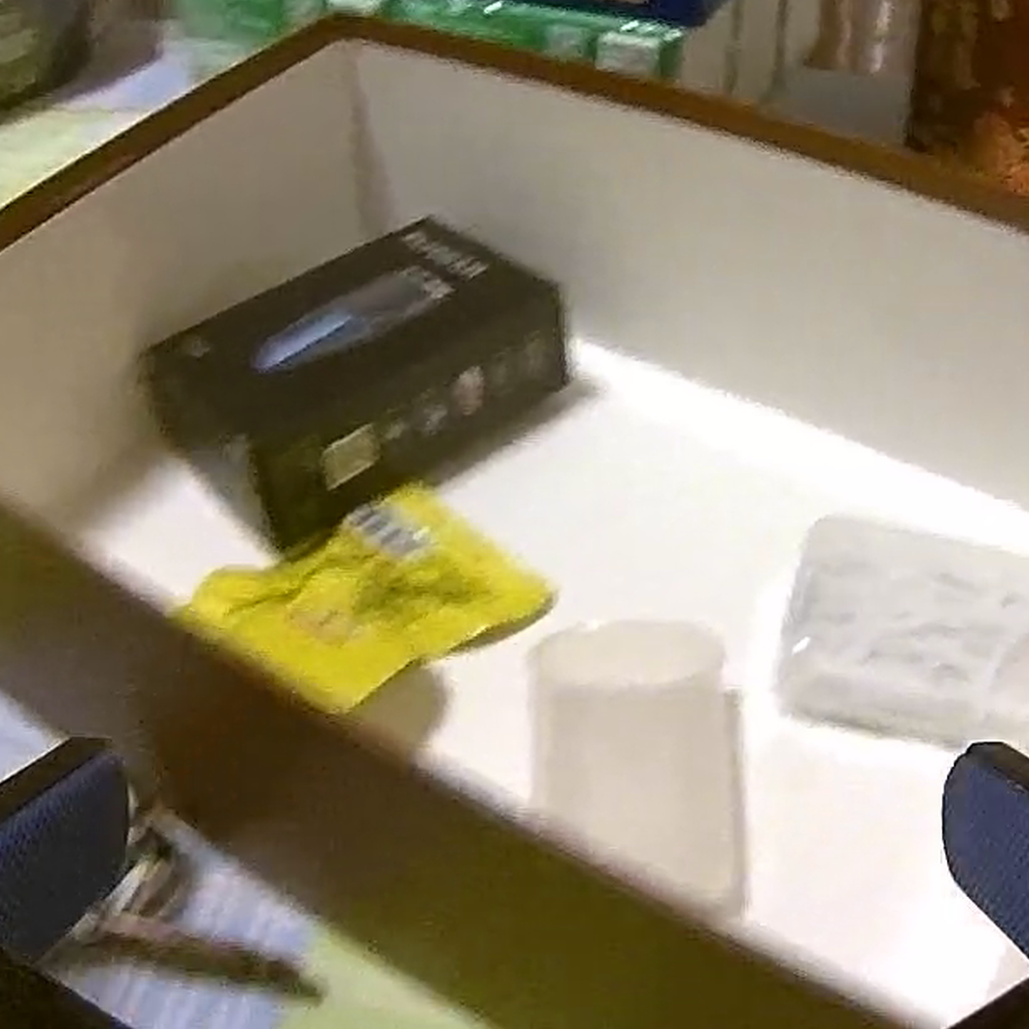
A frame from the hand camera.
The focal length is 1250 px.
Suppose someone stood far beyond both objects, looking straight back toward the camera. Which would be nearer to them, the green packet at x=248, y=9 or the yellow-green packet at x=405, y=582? the green packet
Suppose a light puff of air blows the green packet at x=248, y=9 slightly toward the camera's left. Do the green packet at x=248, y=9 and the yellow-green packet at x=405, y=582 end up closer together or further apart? further apart
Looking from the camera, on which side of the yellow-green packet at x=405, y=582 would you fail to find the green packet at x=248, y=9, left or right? right
